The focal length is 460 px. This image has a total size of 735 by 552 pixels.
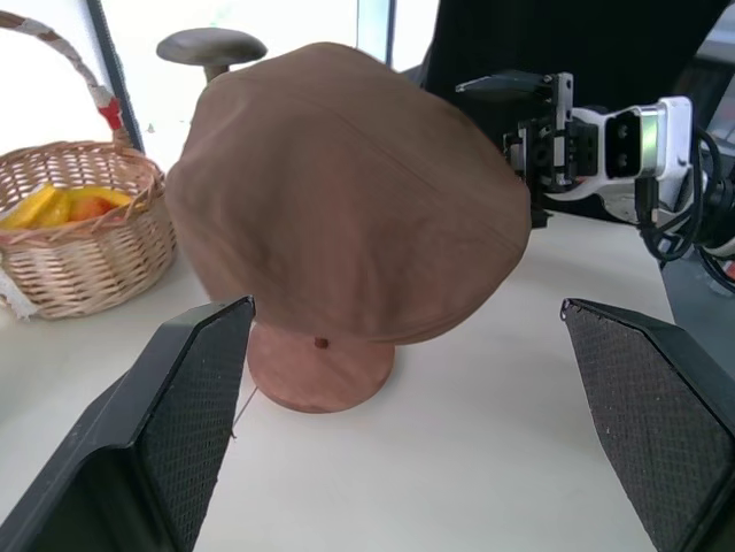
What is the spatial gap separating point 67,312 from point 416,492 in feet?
1.14

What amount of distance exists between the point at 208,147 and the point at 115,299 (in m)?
0.26

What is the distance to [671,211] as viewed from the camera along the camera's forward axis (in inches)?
11.93

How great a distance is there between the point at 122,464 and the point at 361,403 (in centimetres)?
33.1

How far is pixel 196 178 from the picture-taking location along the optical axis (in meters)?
0.24

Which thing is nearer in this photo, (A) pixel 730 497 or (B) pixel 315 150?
(A) pixel 730 497

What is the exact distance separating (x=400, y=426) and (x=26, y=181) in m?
0.47

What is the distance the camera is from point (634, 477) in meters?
0.08

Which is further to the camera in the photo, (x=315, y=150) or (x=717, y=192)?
(x=717, y=192)

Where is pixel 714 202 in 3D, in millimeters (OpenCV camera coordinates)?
(241, -53, 309)

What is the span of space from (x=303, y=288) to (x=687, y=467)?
0.658 feet

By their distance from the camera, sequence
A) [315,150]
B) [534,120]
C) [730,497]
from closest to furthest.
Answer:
[730,497] → [315,150] → [534,120]

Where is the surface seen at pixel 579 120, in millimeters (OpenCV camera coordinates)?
(138, -104, 292)

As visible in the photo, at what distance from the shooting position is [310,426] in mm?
361

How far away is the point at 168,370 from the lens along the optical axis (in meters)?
0.07

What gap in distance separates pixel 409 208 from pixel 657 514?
19.0cm

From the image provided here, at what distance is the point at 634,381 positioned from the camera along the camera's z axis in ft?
0.26

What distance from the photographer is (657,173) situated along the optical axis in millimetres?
276

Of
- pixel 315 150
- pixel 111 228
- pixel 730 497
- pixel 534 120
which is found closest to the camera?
pixel 730 497

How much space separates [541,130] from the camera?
11.70 inches

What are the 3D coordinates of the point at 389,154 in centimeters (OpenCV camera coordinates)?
(1.3, -6.8, 24.6)

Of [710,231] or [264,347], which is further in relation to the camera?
[264,347]

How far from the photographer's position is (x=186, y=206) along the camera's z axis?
0.797 ft
